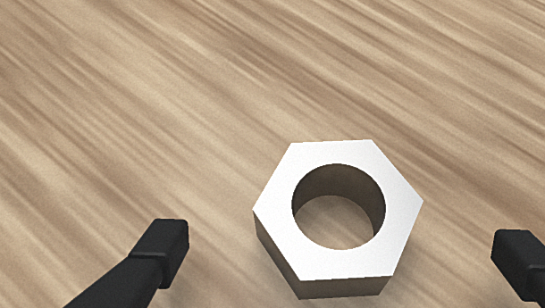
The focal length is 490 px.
1. Between point (320,122) and point (491,242), what's closest to the camera?
point (491,242)
2. Estimate the distance that separates point (112,178) and point (474,112). A rough figure will do.
12cm
3. I want to know how far the nut at (348,181) is from the camera. A rough figure will do.
14cm
4. Estimate the distance between the camera and point (474,112). A rough figure will do.
16cm
5. Is point (18,21) farther from the camera than point (433,207)? (Y/N)
Y
6. Compute the depth of point (112,178) in camera coordinates. A rough figure will do.
15cm
